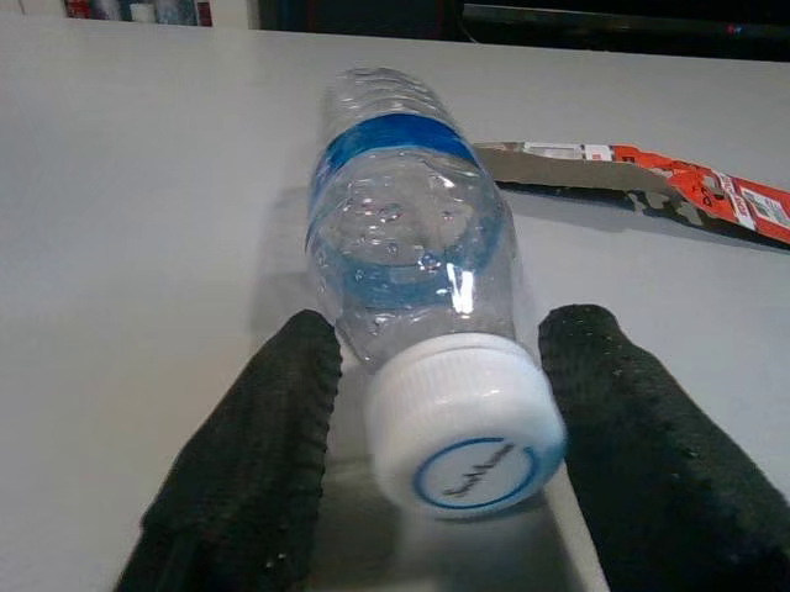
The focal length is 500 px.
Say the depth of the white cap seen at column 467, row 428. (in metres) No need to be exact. Somewhere near 0.07 metres.
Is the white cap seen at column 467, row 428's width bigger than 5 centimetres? no
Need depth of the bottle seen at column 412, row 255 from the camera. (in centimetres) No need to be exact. Approximately 10 centimetres.
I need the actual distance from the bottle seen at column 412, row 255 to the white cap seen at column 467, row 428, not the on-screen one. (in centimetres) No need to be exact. Close to 4 centimetres.
